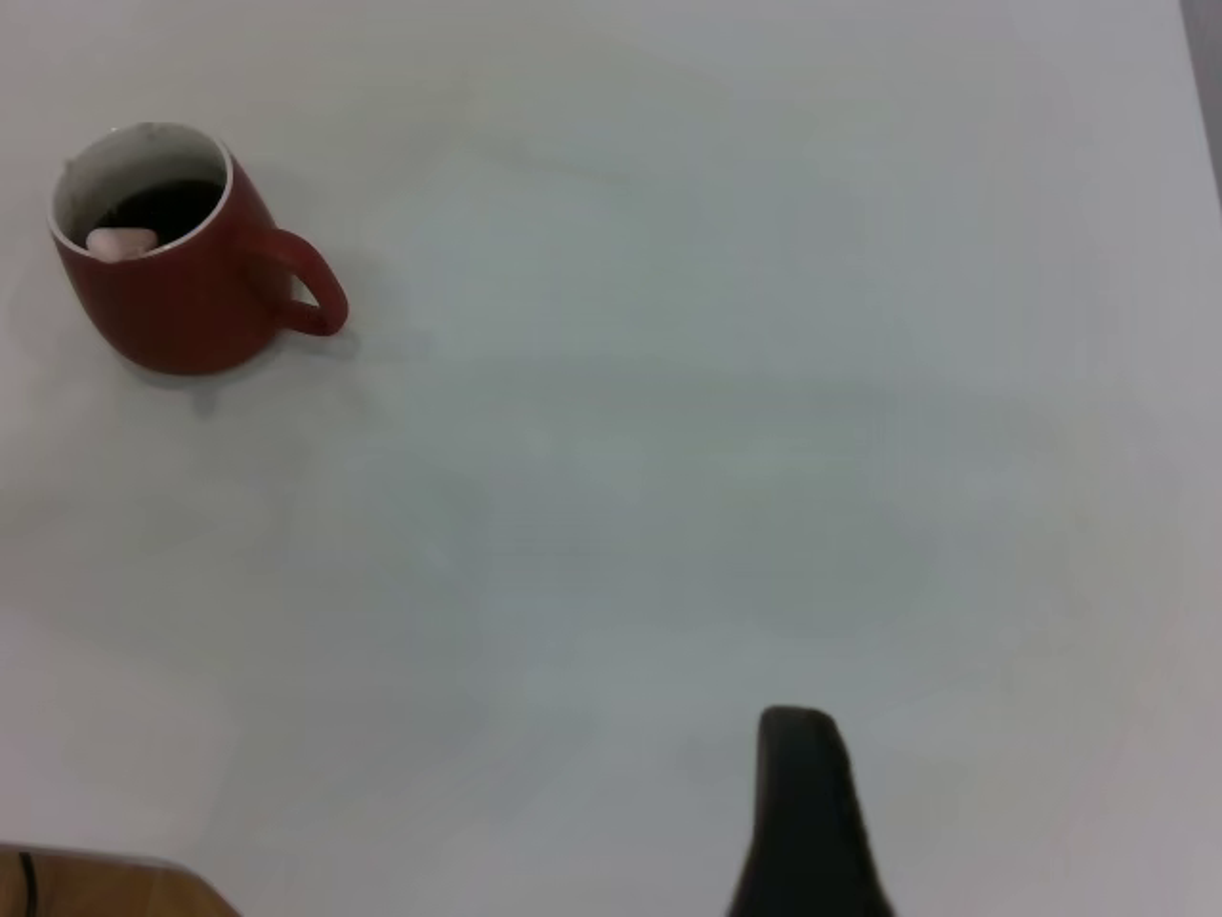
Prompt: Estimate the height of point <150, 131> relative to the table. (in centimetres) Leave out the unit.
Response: 8.7

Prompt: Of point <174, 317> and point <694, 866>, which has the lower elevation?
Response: point <694, 866>

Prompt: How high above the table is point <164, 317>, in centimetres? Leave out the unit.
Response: 5.3

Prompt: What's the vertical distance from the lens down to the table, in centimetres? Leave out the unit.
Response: 48.1

